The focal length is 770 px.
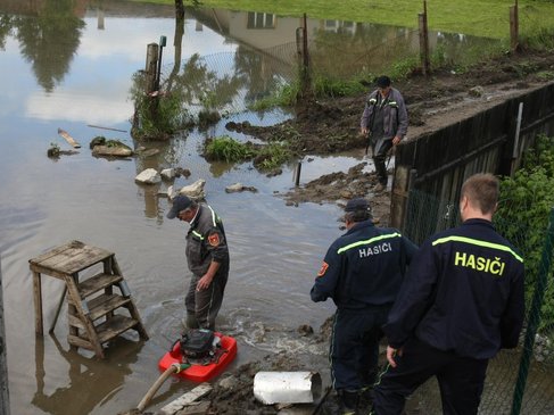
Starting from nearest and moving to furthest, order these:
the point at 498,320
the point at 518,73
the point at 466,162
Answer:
the point at 498,320, the point at 466,162, the point at 518,73

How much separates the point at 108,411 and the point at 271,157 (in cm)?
798

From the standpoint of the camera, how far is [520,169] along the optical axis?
36.8 feet

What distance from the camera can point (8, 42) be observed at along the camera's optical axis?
80.4 feet

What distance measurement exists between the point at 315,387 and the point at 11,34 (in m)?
22.6

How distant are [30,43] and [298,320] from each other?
19.1 metres

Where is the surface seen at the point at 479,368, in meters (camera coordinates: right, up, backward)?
(1.27, -1.02, -4.86)

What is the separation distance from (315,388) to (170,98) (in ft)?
34.0

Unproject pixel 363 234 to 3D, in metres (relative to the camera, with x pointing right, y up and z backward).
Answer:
(0.64, -0.20, -5.70)

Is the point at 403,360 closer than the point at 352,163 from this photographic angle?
Yes

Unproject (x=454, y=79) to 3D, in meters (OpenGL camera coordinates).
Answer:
(4.69, 3.40, -20.43)

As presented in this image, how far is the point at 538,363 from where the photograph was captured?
756 centimetres

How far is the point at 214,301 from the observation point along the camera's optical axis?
301 inches

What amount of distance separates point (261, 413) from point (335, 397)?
63cm

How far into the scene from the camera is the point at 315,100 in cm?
1789

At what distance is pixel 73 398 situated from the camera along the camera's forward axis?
6.95 meters

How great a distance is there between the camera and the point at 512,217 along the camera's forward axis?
9947 mm

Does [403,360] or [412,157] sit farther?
[412,157]

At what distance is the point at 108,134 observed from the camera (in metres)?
15.4

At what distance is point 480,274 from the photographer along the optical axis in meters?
4.61

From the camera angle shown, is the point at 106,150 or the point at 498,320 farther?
the point at 106,150

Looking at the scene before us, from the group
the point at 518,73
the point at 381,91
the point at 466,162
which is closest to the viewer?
the point at 466,162

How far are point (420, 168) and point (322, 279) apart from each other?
249 centimetres
